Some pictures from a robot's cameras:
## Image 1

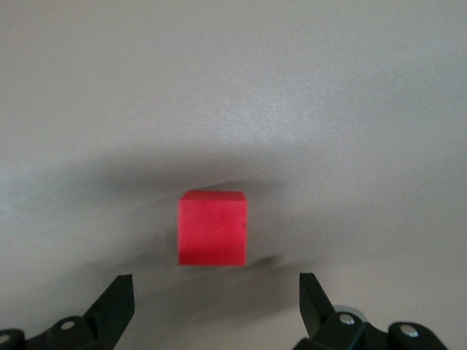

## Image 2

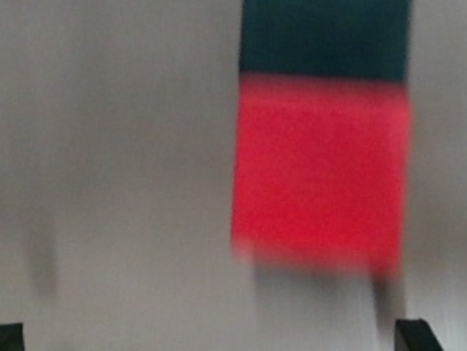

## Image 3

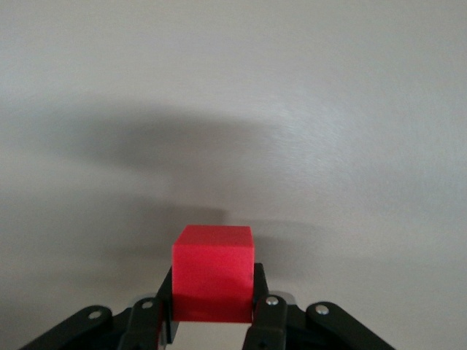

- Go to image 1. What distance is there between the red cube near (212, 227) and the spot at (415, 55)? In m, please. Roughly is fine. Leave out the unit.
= 0.17
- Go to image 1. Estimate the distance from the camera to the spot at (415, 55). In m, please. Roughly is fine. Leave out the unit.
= 0.18
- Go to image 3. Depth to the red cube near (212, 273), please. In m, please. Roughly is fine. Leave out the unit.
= 0.12
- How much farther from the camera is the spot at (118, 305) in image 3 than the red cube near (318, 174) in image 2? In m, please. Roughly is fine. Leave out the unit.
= 0.07
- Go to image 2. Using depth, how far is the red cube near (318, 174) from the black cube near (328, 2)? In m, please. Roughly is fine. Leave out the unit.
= 0.03
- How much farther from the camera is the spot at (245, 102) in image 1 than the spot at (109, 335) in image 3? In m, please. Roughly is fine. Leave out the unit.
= 0.07
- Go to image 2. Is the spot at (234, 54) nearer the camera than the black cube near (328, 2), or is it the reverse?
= black cube near (328, 2)
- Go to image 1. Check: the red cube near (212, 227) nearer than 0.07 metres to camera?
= no
